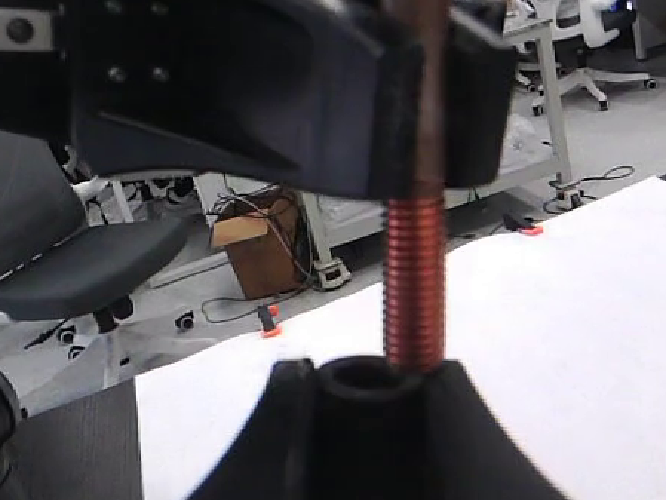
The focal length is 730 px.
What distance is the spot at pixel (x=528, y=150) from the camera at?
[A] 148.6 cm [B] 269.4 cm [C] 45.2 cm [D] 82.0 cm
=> [B] 269.4 cm
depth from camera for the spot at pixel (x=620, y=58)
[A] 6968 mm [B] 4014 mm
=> [B] 4014 mm
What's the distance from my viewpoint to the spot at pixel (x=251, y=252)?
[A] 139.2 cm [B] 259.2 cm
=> [B] 259.2 cm
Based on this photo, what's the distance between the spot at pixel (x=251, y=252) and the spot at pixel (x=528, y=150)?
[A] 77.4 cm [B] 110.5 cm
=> [B] 110.5 cm
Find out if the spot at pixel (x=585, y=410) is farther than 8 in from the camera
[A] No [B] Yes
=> [B] Yes
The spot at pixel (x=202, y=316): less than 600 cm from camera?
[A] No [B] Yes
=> [B] Yes
